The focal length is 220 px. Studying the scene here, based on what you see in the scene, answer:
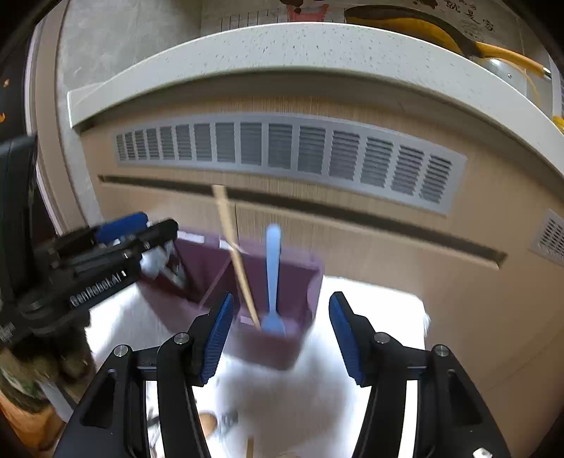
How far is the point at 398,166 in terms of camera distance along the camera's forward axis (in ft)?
0.677

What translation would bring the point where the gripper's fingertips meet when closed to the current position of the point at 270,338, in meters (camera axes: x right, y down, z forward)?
(-0.009, 0.041, 0.028)

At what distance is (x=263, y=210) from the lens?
1.017ft

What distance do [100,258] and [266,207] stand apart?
23.8 cm

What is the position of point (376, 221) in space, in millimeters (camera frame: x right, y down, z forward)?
(125, -23, 265)

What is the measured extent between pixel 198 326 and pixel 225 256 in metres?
0.144

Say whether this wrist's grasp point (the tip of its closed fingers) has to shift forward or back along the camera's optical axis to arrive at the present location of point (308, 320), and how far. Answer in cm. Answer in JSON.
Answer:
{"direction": "forward", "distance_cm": 2.8}

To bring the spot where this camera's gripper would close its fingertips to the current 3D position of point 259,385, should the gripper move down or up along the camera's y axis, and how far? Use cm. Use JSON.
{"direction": "down", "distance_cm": 12.4}

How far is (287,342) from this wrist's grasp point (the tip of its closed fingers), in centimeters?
5.2

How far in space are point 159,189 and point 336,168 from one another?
1.057 ft

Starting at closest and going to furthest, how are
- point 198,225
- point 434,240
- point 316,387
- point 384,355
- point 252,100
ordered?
point 384,355 < point 316,387 < point 252,100 < point 434,240 < point 198,225

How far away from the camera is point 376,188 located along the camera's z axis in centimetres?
23.1

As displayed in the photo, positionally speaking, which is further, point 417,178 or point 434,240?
point 434,240

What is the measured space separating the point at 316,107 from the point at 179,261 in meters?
0.234

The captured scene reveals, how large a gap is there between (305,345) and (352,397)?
8.8 centimetres

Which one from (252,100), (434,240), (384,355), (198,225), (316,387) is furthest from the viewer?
(198,225)

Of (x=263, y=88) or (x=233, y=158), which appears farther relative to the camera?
(x=233, y=158)

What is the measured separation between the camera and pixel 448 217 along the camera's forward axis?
212 millimetres

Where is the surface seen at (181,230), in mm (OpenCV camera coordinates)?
(-119, -10, 242)

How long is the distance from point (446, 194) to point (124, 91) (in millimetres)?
488

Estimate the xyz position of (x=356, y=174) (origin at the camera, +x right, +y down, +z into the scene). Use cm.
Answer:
(8.7, -7.4, 23.0)

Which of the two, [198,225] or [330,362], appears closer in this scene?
[330,362]

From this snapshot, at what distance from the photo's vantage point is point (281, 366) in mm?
201

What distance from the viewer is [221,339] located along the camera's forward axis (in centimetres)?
9.0

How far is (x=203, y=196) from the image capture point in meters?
0.339

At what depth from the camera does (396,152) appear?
0.198 m

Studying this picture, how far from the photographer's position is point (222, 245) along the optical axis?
22.3 centimetres
